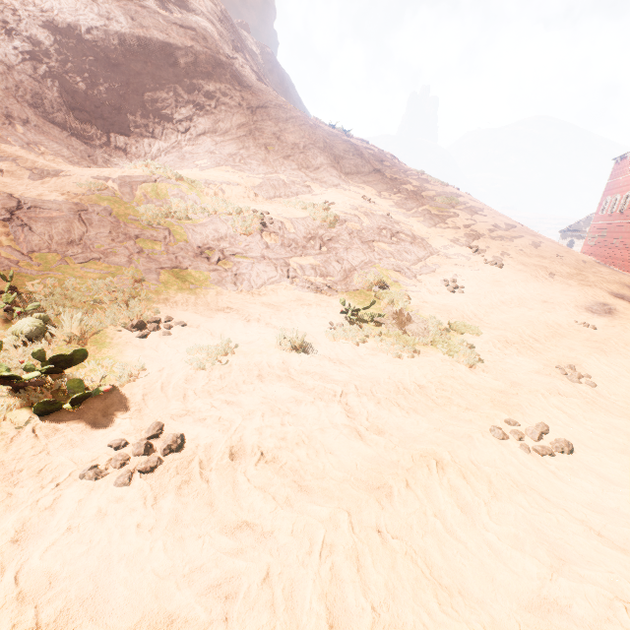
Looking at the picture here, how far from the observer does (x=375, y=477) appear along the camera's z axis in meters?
2.81

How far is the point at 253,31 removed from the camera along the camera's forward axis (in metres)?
67.4

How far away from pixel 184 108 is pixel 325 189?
7.34m

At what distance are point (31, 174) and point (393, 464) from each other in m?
10.4

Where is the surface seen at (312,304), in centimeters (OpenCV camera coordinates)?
(-6, -23, 713)

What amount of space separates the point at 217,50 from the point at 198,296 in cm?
1566

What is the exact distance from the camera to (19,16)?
1109cm

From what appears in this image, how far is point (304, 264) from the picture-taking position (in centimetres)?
833

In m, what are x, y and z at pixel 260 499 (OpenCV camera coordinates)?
(-0.42, 1.42, 2.42)

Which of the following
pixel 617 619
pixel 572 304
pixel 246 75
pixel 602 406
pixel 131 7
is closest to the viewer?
pixel 617 619

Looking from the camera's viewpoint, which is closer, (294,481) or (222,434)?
(294,481)

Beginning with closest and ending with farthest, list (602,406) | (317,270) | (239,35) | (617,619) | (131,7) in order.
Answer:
(617,619), (602,406), (317,270), (131,7), (239,35)

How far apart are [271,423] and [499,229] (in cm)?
1391

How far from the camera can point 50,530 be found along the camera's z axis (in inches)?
80.6

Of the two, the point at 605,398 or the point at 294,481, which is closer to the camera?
the point at 294,481

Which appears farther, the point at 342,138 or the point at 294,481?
the point at 342,138

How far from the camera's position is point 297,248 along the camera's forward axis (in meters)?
8.87

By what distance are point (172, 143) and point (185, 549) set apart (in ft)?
49.0

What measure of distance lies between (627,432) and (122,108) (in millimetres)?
17348

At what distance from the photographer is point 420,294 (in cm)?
875

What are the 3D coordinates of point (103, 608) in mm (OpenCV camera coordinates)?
(-1144, 1591, 1706)

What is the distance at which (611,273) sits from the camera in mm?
11594

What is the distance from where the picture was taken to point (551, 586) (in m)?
2.12
